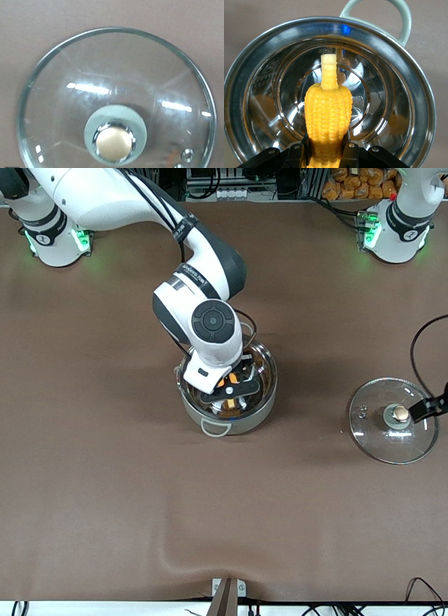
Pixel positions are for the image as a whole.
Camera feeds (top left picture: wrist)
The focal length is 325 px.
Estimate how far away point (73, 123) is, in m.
0.398
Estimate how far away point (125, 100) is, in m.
0.394
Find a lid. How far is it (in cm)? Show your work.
Pixel: (118, 88)
Edge pixels: (17, 123), (216, 123)
Apparent size = 216 − 17 = 199 px
True size ≈ 24.5 cm
Depth = focal length × true size / apparent size = 325 × 24.5 / 199 = 40.0 cm
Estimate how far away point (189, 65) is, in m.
0.388
